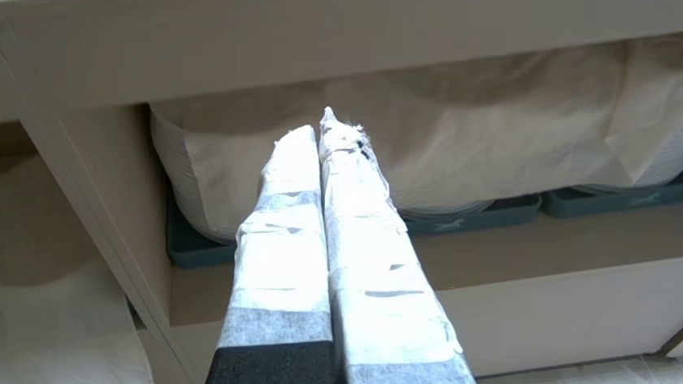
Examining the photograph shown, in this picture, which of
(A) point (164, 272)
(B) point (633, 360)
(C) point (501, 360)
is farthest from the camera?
(B) point (633, 360)

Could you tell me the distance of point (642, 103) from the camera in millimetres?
662

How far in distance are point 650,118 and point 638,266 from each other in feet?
0.835

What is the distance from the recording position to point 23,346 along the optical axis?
0.638 meters

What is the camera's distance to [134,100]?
15.03 inches

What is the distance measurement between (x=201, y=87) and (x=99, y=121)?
0.511 feet

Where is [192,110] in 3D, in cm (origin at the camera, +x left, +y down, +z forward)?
(17.0, -9.3, 57.1)

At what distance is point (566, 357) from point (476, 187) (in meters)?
0.570

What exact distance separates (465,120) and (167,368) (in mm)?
557

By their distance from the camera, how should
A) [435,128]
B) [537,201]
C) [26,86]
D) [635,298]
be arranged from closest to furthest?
[26,86]
[435,128]
[537,201]
[635,298]

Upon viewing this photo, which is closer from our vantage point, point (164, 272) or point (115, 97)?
point (115, 97)

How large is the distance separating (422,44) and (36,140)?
12.40 inches

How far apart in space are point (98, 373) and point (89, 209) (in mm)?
311

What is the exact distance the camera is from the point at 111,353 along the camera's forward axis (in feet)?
2.183

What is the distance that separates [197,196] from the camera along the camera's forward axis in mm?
642

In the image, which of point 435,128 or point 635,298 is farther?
point 635,298

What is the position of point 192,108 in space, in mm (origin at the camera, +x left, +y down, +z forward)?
(170, -94, 571)

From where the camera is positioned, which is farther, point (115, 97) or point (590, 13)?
point (590, 13)

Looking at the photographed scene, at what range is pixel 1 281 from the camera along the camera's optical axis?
2.120 feet

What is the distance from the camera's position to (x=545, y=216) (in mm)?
847

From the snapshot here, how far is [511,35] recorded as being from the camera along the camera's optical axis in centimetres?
40.8

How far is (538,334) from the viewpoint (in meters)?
0.954

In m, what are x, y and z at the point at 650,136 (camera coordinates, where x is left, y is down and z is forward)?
(-0.379, -0.070, 0.692)
